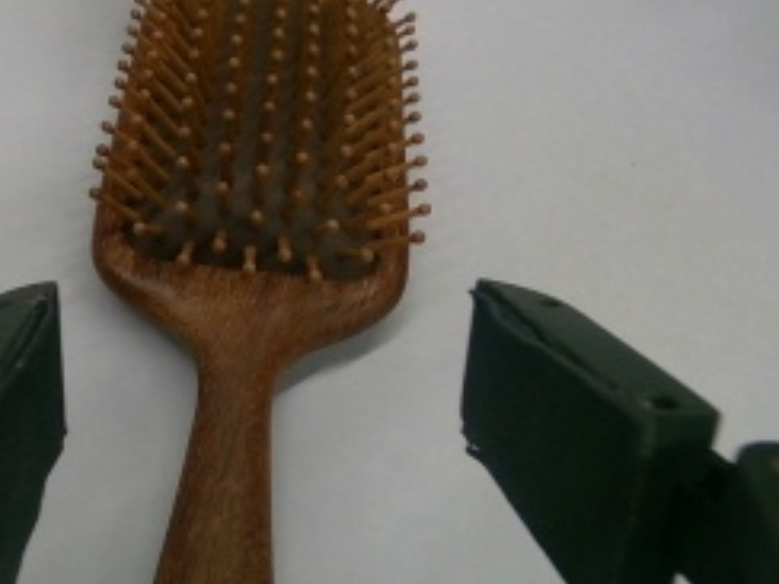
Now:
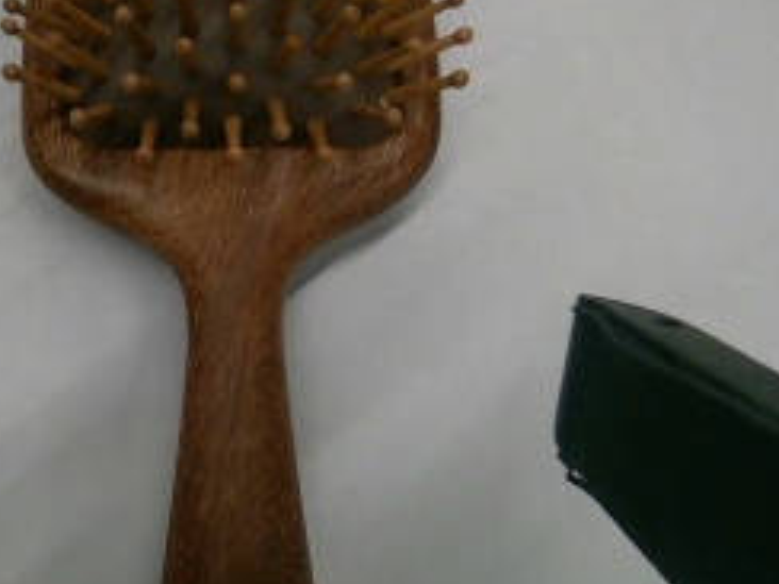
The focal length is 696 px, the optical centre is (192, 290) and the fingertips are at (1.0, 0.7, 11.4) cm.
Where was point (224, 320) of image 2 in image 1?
[226, 393]
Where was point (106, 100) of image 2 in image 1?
[159, 222]
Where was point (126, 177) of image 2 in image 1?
[165, 281]
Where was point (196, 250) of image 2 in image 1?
[211, 339]
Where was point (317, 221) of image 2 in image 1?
[306, 331]
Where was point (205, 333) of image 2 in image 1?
[211, 401]
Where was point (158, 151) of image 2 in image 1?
[192, 262]
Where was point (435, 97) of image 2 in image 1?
[404, 251]
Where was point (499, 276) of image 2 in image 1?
[450, 399]
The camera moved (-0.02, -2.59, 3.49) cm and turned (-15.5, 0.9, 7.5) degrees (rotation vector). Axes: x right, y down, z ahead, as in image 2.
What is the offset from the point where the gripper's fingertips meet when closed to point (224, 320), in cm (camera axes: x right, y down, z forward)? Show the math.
In image 1: (226, 393)
Lens distortion: small
With the camera's turn undone = (226, 393) rotated by (15.5, -0.9, -7.5) degrees = (216, 199)
Shift in y = 199 - 320 = -121 px
Pixels from centre = 199 - 290 = -91 px
Depth = (focal length * move down - pixels from centre * move ahead) / shift = (696 * (-2.59) - (-91) * 3.49) / (-121) = (-1802.64 - (-317.59)) / (-121) = -1485.05 / (-121) = 12.3 cm
Right of the camera = (x - centre x) * depth / focal length = (224 - 192) * 12.3 / 696 = 0.6 cm
Down from the camera = (y - centre y) * depth / focal length = (320 - 290) * 12.3 / 696 = 0.5 cm
From the fingertips = (right, down, depth) - fingertips = (0.6, 0.5, 12.3) - (1.0, 0.7, 11.4) = (-0.4, -0.2, 0.9) cm
If I closed now, would that point be between the fingertips? maybe
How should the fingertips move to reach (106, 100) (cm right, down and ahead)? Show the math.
In image 1: (159, 222)
Lens distortion: small
With the camera's turn undone = (159, 222) rotated by (15.5, -0.9, -7.5) degrees = (123, 28)
Shift in y = 28 - 100 = -72 px
Pixels from centre = 28 - 290 = -262 px
Depth = (focal length * move down - pixels from centre * move ahead) / shift = (696 * (-2.59) - (-262) * 3.49) / (-72) = (-1802.64 - (-914.38)) / (-72) = -888.26 / (-72) = 12.3 cm
Right of the camera = (x - centre x) * depth / focal length = (106 - 192) * 12.3 / 696 = -1.5 cm
Down from the camera = (y - centre y) * depth / focal length = (100 - 290) * 12.3 / 696 = -3.4 cm
From the fingertips = (right, down, depth) - fingertips = (-1.5, -3.4, 12.3) - (1.0, 0.7, 11.4) = (-2.5, -4.1, 0.9) cm
If I closed now, would that point be between the fingertips? no
